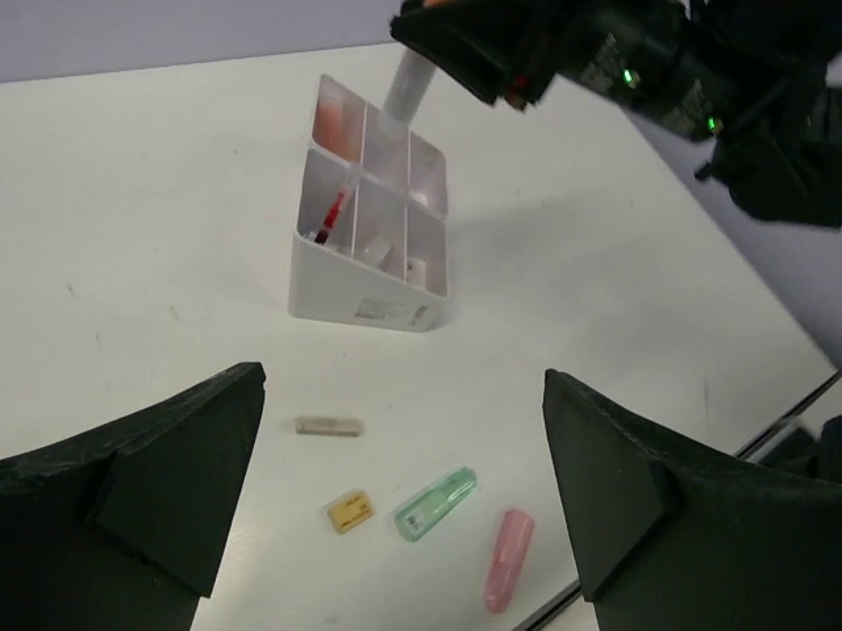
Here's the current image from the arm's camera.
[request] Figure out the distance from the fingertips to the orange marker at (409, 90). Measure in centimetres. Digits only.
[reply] 27.0
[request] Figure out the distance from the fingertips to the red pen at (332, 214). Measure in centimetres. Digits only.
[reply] 34.0
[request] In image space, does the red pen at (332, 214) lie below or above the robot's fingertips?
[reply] above
